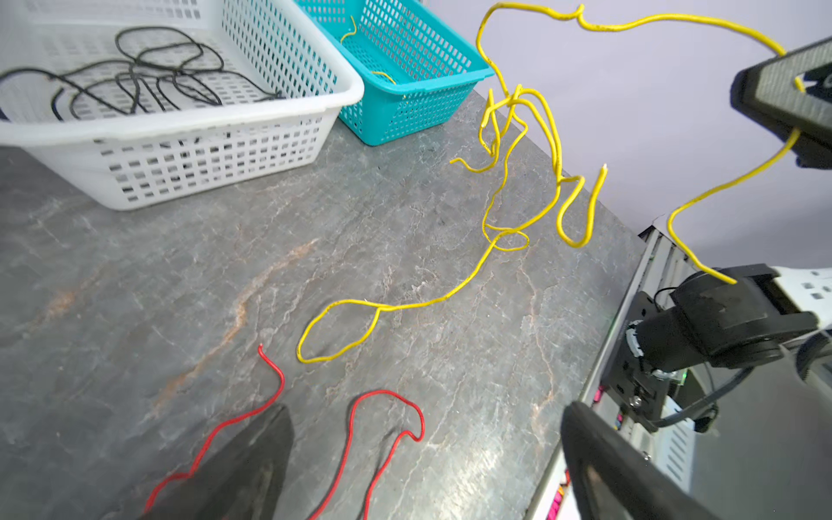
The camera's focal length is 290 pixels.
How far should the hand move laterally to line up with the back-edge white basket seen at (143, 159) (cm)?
Roughly 20.0 cm to the left.
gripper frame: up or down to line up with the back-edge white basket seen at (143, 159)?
The gripper should go up.
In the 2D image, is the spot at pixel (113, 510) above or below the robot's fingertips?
The spot at pixel (113, 510) appears below the robot's fingertips in the 2D image.
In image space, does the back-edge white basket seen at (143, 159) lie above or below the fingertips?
In the picture, the back-edge white basket seen at (143, 159) is above the fingertips.
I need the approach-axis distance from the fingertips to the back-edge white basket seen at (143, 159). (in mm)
161 mm in the pointing direction.
